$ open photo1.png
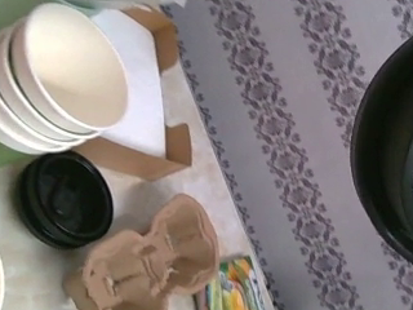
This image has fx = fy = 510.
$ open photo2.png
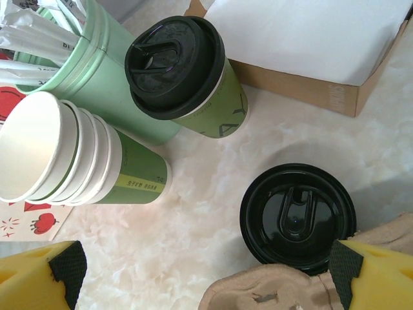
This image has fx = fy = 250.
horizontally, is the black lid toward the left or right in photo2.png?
Right.

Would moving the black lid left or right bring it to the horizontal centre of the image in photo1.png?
Right.

